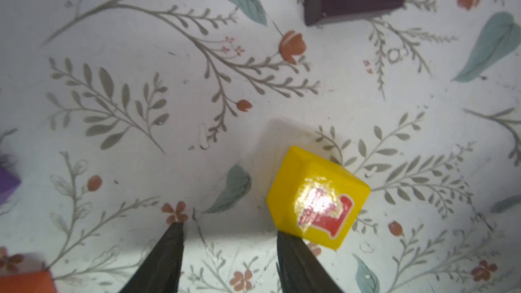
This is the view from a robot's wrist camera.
Input: Is the block seen at 317,196 positioned less than 0.7 in from the arm's fingertips?
Output: No.
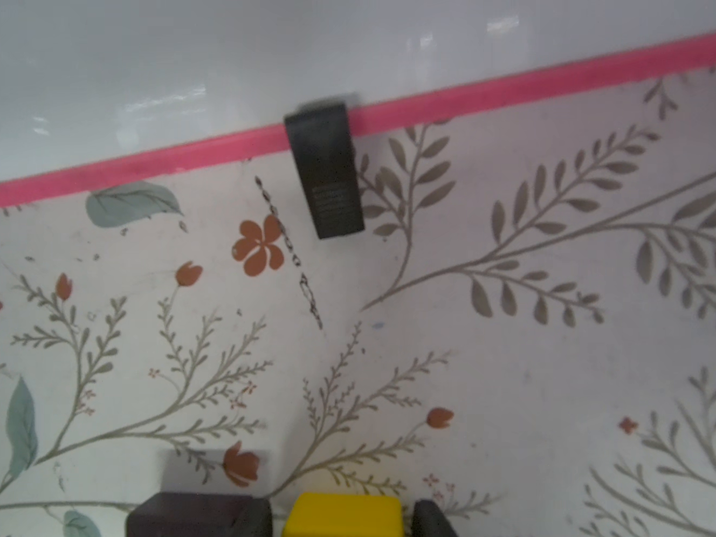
Input: Is the pink bar positioned less than 6.4 in from the arm's fingertips?
Output: Yes.
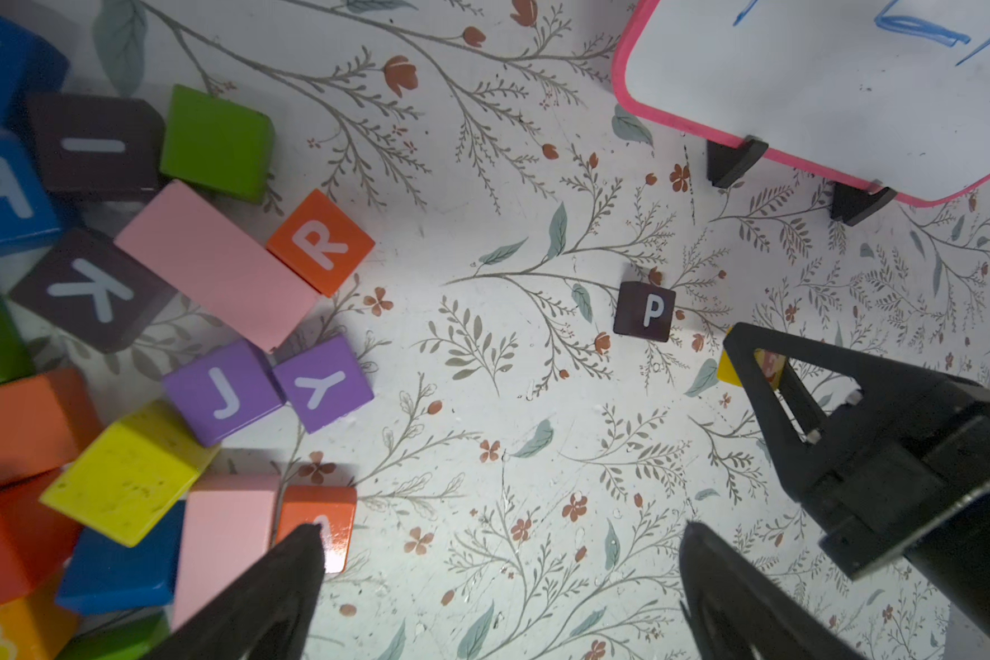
Input: Is the yellow block seen at 143,463 positioned less than 3 in from the arm's fingertips?
Output: No.
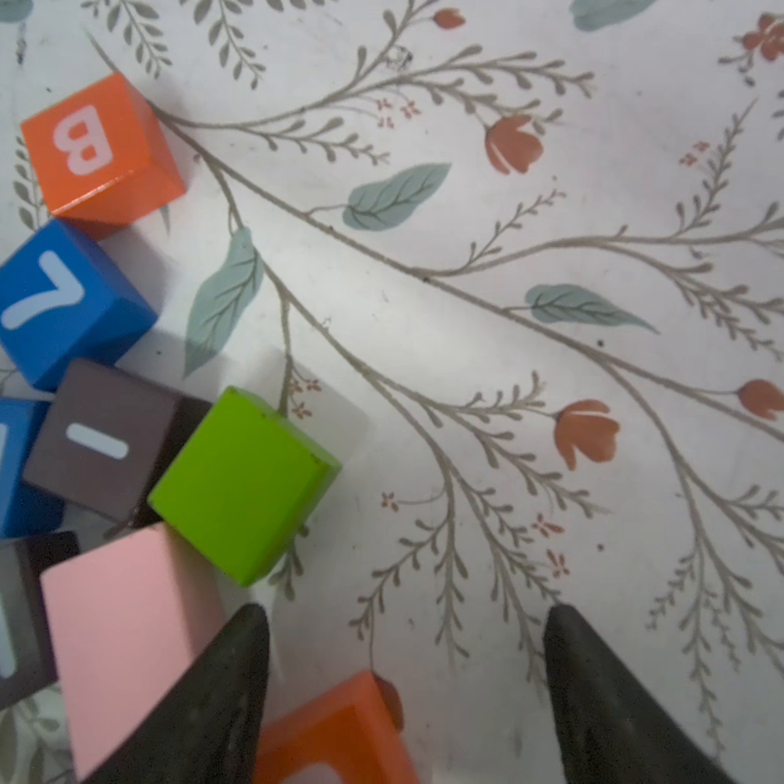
Input: Is the long pink block positioned less than 5 in from the arm's fingertips?
Output: Yes.
